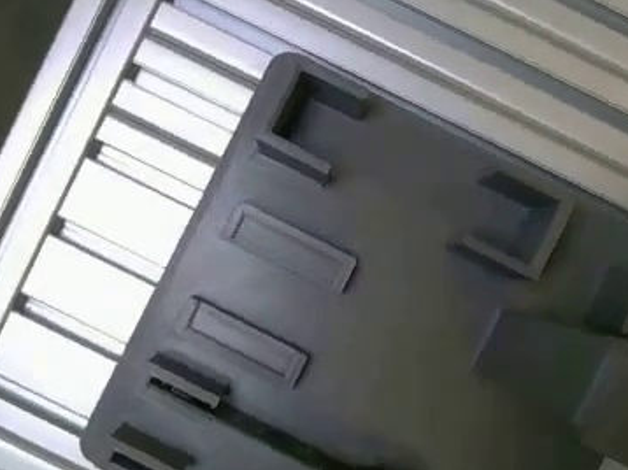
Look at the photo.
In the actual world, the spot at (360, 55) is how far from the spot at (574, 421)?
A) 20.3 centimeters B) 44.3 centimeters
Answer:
A
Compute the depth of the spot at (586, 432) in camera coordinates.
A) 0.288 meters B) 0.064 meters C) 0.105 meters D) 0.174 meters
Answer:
D
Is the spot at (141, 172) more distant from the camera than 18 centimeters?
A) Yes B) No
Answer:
A
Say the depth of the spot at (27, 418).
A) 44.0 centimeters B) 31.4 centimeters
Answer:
B
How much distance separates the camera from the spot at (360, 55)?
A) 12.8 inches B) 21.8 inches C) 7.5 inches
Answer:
A
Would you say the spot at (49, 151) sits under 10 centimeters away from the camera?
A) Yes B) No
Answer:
B
